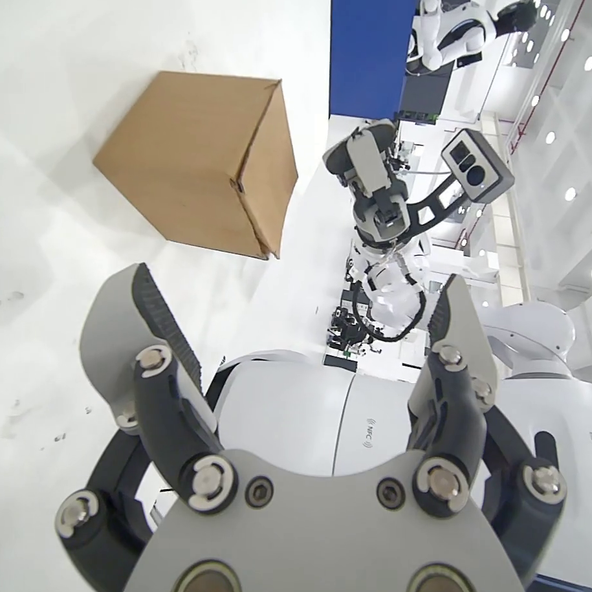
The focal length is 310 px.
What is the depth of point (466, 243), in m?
7.284
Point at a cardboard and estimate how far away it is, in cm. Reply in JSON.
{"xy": [201, 156], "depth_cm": 15.6}
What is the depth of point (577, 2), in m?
5.512
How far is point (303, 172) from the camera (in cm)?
53.7
